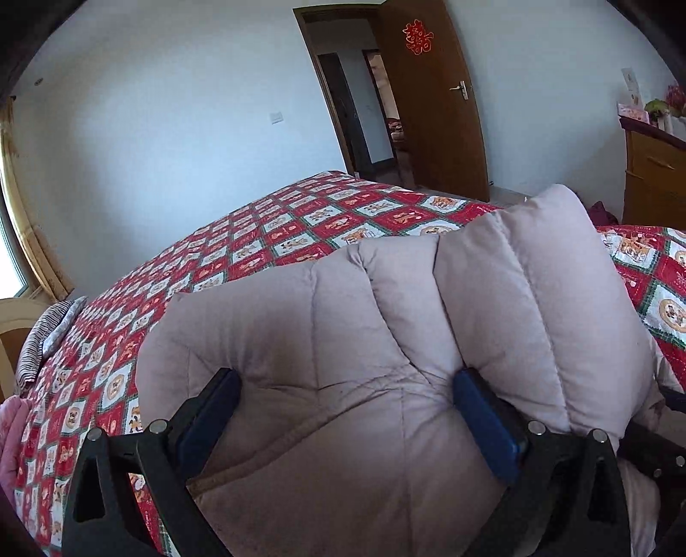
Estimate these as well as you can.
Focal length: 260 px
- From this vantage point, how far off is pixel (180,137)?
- 1421 mm.
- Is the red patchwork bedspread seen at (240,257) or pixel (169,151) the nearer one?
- The red patchwork bedspread seen at (240,257).
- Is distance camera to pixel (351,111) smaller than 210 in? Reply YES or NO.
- YES.
